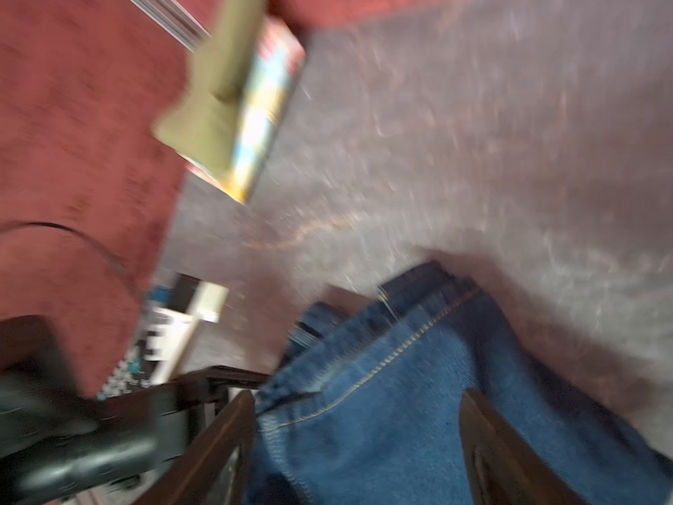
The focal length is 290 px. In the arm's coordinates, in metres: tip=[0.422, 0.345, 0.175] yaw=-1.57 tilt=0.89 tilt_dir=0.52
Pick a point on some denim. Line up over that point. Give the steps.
Denim: pixel (368, 415)
Where the gripper would land: (441, 373)
Gap right in the picture ≈ -0.048 m
Gap up in the picture ≈ -0.027 m
Picture right, in the arm's axes = (cos(yaw), sin(yaw)) = (cos(-1.57), sin(-1.57)) = (0.001, -1.000)
Picture up, in the arm's axes = (-sin(yaw), cos(yaw)) = (1.000, 0.001)
Move = gap right × picture right + gap up × picture up = -0.048 × (0.001, -1.000) + (-0.027) × (1.000, 0.001) = (-0.027, 0.048) m
New position = tip + move = (0.422, 0.345) + (-0.027, 0.048) = (0.395, 0.393) m
Distance to move = √((-0.027)² + 0.048²) = 0.055 m
Lined up already (within 0.02 m)? 0.055 ≥ 0.02, so no
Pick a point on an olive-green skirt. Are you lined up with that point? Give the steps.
Olive-green skirt: pixel (214, 104)
Where the gripper would land: (441, 373)
Gap right in the picture ≈ -0.269 m
Gap up in the picture ≈ 0.292 m
Picture right, in the arm's axes = (cos(yaw), sin(yaw)) = (cos(-1.57), sin(-1.57)) = (0.001, -1.000)
Picture up, in the arm's axes = (-sin(yaw), cos(yaw)) = (1.000, 0.001)
Move = gap right × picture right + gap up × picture up = -0.269 × (0.001, -1.000) + 0.292 × (1.000, 0.001) = (0.292, 0.269) m
New position = tip + move = (0.422, 0.345) + (0.292, 0.269) = (0.714, 0.614) m
Distance to move = √(0.292² + 0.269²) = 0.397 m
Lined up (within 0.02 m)? 0.397 ≥ 0.02, so no
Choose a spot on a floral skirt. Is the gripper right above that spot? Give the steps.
Floral skirt: pixel (262, 118)
Where the gripper would land: (441, 373)
Gap right in the picture ≈ -0.230 m
Gap up in the picture ≈ 0.289 m
Picture right, in the arm's axes = (cos(yaw), sin(yaw)) = (cos(-1.57), sin(-1.57)) = (0.001, -1.000)
Picture up, in the arm's axes = (-sin(yaw), cos(yaw)) = (1.000, 0.001)
Move = gap right × picture right + gap up × picture up = -0.230 × (0.001, -1.000) + 0.289 × (1.000, 0.001) = (0.289, 0.230) m
New position = tip + move = (0.422, 0.345) + (0.289, 0.230) = (0.711, 0.575) m
Distance to move = √(0.289² + 0.230²) = 0.369 m
Lined up (within 0.02 m)? 0.369 ≥ 0.02, so no
